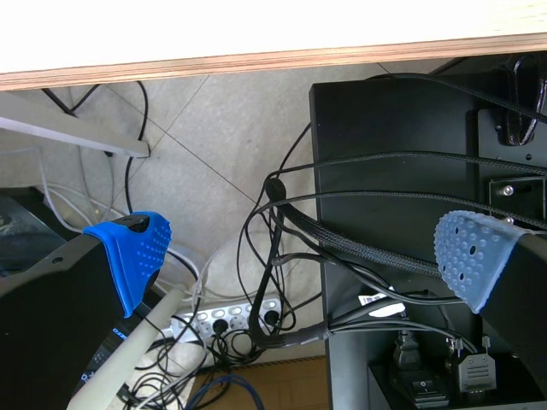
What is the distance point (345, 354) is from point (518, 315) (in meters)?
0.311

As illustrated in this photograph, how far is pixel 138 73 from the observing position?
11.3 cm

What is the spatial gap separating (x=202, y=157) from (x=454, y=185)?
2.029 ft

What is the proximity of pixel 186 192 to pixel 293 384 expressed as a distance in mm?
526

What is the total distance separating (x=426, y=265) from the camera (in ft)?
1.037

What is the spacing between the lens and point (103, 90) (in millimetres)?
808

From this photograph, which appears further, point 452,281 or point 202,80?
point 202,80

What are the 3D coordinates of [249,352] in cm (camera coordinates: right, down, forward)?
(-6.8, 36.5, 86.9)

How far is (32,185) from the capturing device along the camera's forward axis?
833 millimetres

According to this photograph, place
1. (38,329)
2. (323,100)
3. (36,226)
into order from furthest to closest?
(36,226) > (323,100) > (38,329)

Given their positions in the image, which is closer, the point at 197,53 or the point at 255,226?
the point at 197,53

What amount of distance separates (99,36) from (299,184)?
2.490 feet

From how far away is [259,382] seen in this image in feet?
2.612

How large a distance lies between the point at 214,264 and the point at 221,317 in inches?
5.20

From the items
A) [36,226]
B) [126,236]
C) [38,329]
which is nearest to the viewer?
[38,329]

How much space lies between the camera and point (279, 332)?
32.98 inches

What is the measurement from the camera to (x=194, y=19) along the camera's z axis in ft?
0.322

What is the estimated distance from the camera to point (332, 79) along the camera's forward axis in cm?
81.2

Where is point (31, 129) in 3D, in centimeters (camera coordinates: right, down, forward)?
(-34.3, -11.6, 46.5)

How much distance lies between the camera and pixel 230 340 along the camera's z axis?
852 mm

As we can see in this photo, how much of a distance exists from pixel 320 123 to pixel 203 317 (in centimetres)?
64.4

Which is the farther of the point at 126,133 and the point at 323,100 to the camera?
the point at 126,133

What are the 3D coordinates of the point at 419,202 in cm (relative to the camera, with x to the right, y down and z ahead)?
(14.5, -0.9, 34.1)
